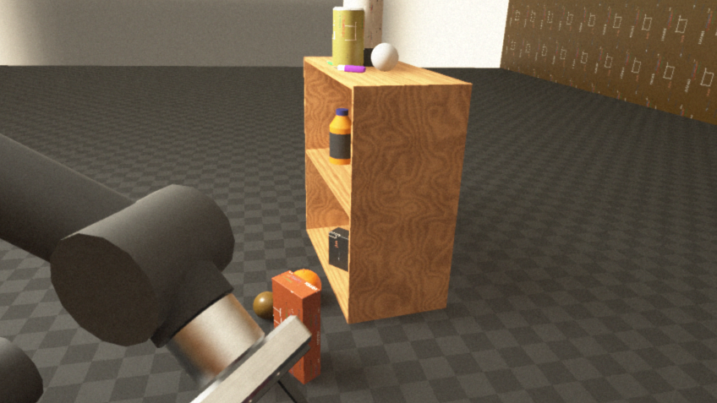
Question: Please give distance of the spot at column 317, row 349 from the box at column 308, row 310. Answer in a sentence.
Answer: distance from the spot at column 317, row 349 to the box at column 308, row 310 is roughly 3.7 in

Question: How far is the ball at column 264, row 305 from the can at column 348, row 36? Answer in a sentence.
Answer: The distance separating the ball at column 264, row 305 and the can at column 348, row 36 is roughly 22.7 in.

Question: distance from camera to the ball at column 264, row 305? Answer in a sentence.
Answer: The distance between the lens and the ball at column 264, row 305 is 38.1 in.

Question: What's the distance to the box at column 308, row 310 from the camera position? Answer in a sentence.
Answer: The depth at the box at column 308, row 310 is 30.7 in.

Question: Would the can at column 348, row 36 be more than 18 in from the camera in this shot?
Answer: Yes

